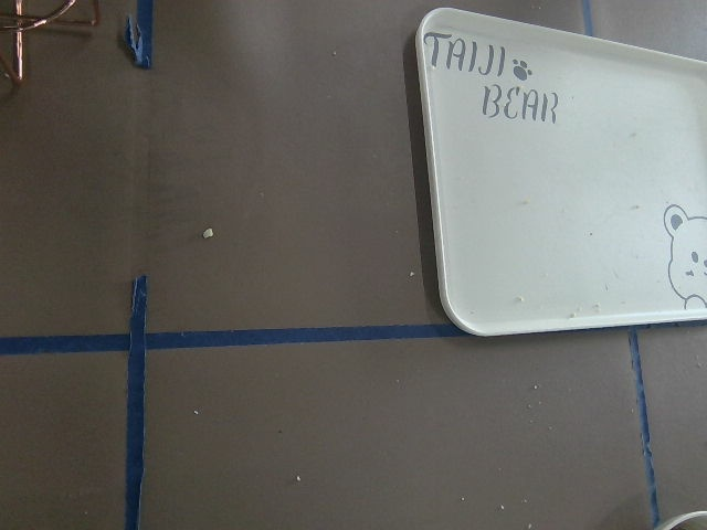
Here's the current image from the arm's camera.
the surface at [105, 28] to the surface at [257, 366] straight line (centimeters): 23.6
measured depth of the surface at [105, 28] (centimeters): 32.6
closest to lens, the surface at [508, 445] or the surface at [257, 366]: surface at [257, 366]
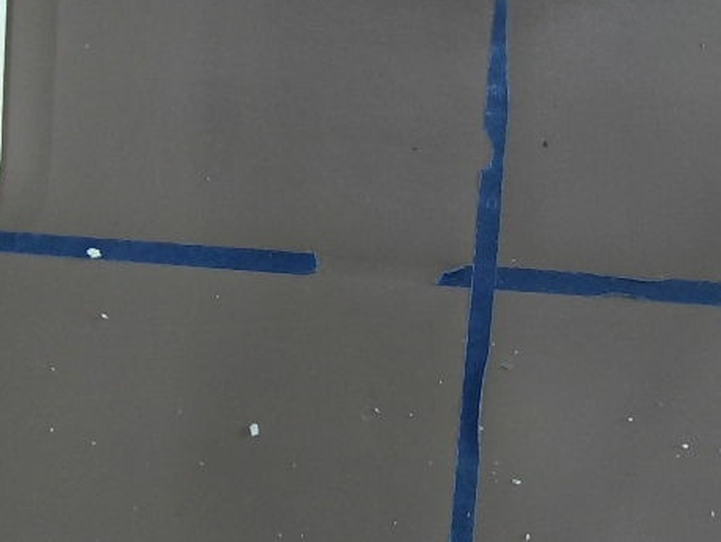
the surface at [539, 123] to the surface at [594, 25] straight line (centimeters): 4.5
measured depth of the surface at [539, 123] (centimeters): 29.9
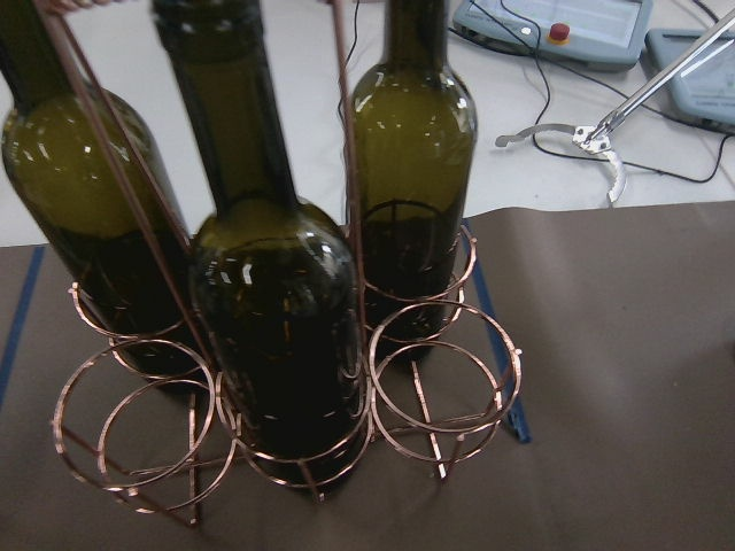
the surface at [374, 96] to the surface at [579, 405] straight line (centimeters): 28.9
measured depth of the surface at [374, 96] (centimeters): 26.2
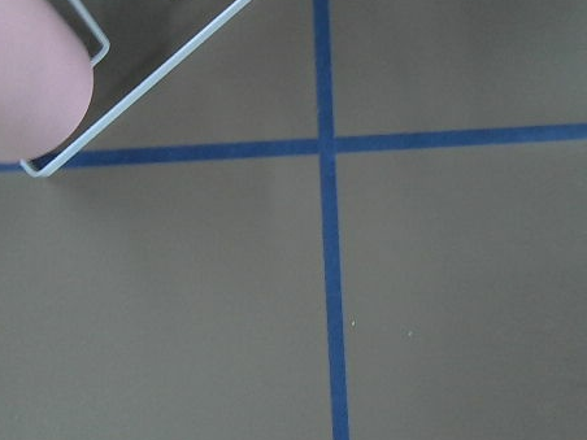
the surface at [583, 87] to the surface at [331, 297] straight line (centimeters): 20.0
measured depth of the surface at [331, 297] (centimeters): 36.6
